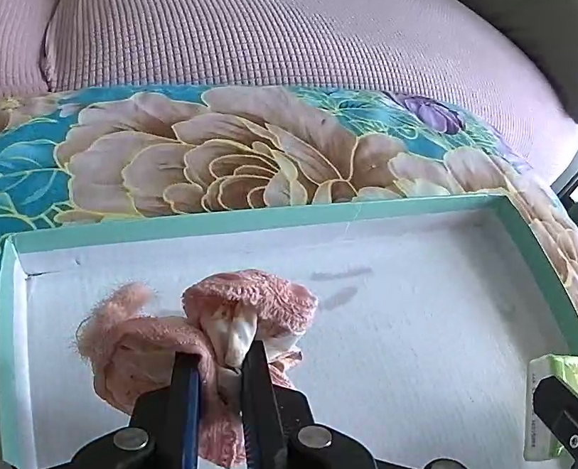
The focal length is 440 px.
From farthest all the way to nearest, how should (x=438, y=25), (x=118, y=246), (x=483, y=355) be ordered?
1. (x=438, y=25)
2. (x=483, y=355)
3. (x=118, y=246)

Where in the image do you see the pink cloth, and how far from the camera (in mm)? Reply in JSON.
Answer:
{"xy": [143, 352], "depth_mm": 112}

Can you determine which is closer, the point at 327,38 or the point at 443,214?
the point at 443,214

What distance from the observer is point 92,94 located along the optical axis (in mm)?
264

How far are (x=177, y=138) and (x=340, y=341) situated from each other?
0.151m

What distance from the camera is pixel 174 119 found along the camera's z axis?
10.38 inches

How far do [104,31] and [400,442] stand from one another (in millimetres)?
387

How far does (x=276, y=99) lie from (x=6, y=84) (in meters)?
0.220

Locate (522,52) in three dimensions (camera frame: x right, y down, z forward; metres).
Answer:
(0.420, -0.310, 0.638)

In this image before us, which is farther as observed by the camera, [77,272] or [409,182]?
[409,182]

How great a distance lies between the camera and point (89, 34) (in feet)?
1.111

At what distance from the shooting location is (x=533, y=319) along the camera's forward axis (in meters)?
0.241

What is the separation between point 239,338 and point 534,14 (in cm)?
84.2

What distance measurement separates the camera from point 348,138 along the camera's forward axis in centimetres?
30.1

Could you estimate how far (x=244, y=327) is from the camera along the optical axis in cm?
11.5

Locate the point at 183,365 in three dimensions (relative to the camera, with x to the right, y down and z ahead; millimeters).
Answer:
(-25, 32, 101)

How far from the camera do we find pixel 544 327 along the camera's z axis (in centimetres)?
23.6

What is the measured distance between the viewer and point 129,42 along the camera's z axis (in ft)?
1.103
